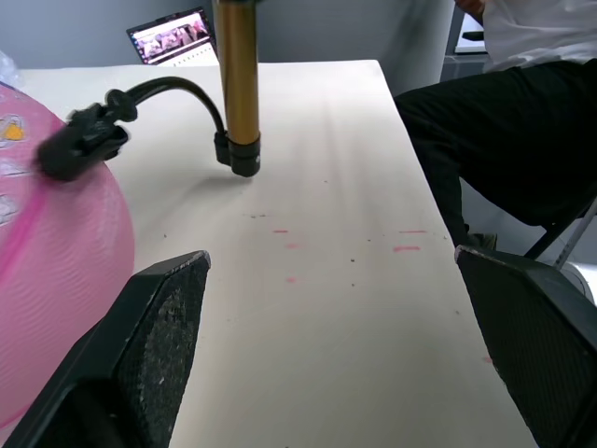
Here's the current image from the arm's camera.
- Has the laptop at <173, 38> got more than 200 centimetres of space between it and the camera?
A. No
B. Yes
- A. No
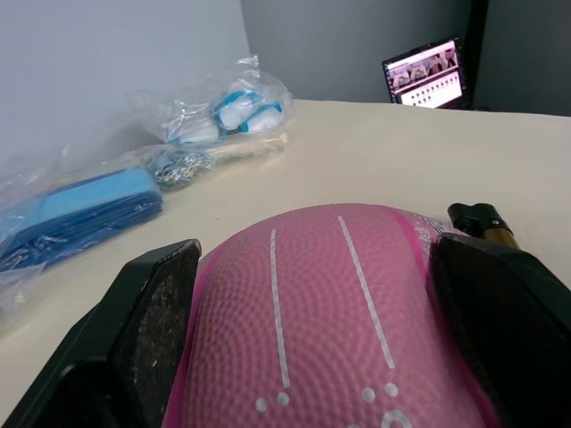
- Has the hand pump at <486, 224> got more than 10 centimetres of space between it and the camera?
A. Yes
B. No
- A. Yes
